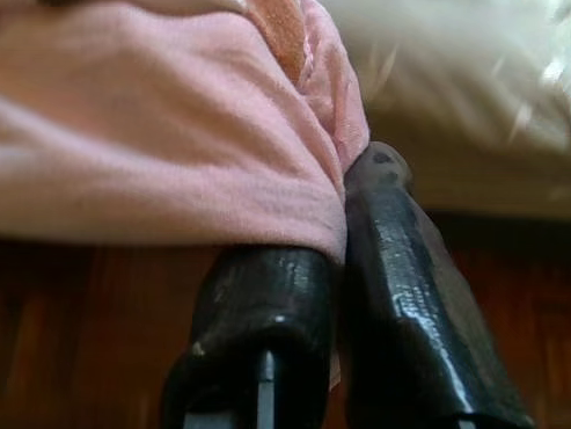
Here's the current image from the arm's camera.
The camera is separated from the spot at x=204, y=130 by 6.5 centimetres.
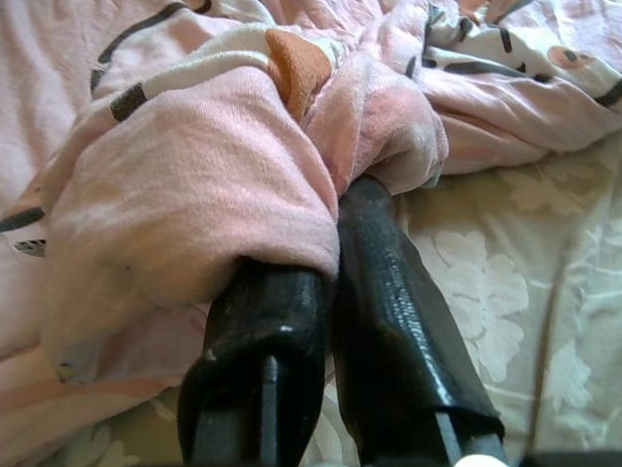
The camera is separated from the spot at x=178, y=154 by 6.6 centimetres.
